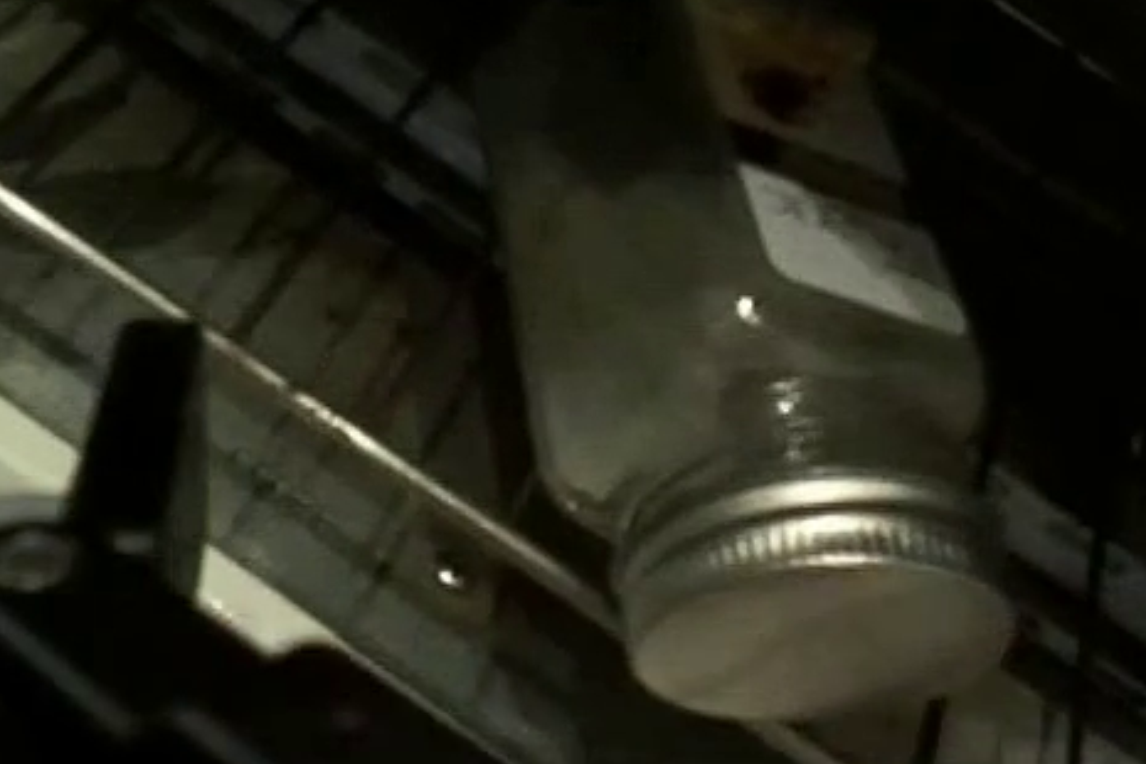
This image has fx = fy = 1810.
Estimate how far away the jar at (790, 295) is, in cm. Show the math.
Physical span ≈ 6.1 cm
Endpoints: (514, 348), (943, 267)
Apparent span = √((943 − 514)² + (348 − 267)²) = 437 px
Distance = focal length × physical span / apparent span = 1810 × 6.1 / 437 = 25.3 cm
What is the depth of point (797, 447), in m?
0.211
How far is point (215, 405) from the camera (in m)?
0.278
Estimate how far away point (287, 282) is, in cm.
30.0
